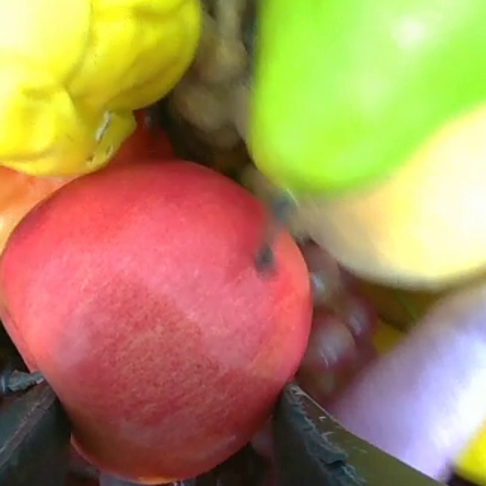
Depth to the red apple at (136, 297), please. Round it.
Its depth is about 12 cm.
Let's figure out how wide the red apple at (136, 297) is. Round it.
I'd put it at 6 cm.
